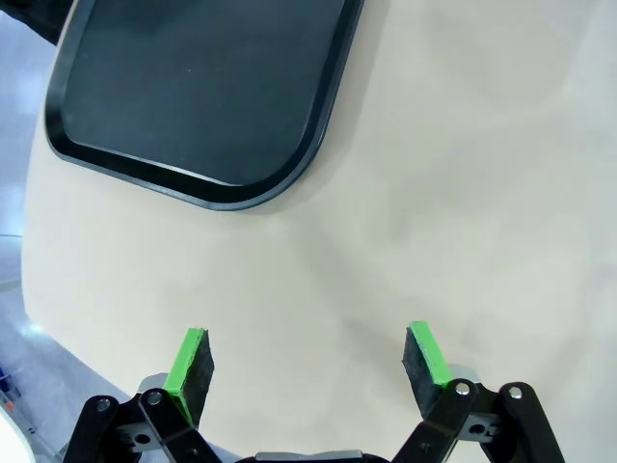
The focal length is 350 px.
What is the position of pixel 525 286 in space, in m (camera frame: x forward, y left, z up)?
(0.169, -0.123, -0.028)

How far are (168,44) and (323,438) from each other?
0.977 feet

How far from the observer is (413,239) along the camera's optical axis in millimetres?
185

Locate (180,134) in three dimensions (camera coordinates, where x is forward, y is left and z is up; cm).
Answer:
(21.4, 8.4, 6.8)

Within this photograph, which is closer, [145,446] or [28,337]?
[145,446]

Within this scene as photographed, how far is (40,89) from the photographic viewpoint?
1.445 metres

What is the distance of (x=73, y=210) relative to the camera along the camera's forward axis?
0.836 ft

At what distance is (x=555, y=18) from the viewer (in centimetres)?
14.4

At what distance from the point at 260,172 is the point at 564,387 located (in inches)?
9.33

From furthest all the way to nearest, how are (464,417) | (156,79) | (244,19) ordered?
(156,79) > (244,19) > (464,417)

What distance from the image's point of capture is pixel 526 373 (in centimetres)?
17.2

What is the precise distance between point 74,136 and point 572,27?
38.2 cm

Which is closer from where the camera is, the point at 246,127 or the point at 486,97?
the point at 486,97

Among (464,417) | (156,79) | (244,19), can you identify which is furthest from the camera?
(156,79)

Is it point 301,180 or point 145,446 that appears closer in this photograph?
point 145,446

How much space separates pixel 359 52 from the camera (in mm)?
181

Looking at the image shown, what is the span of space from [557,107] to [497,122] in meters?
0.042

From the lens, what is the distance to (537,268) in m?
0.167

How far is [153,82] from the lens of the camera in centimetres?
21.7

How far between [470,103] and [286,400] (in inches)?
8.46

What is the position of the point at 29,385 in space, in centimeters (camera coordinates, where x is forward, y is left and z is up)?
(181.8, 206.4, -109.3)

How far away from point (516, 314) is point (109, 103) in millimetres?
319

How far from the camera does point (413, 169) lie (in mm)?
181
